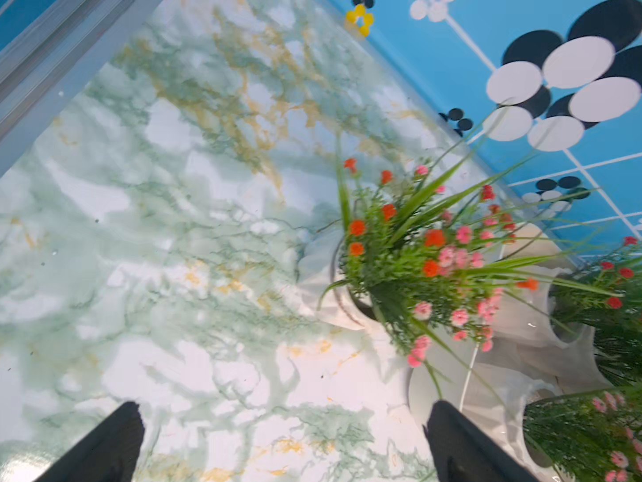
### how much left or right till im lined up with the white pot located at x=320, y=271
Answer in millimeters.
36 mm right

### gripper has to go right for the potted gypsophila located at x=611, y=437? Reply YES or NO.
YES

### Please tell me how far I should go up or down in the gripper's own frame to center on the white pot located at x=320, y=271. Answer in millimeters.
42 mm down

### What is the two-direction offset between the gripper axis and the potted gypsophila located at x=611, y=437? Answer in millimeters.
284 mm right and 161 mm down

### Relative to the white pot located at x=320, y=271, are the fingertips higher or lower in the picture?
Lower

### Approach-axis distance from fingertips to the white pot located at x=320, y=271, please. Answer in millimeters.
Around 157 mm

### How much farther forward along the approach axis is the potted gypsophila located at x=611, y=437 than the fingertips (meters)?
Around 0.095 m

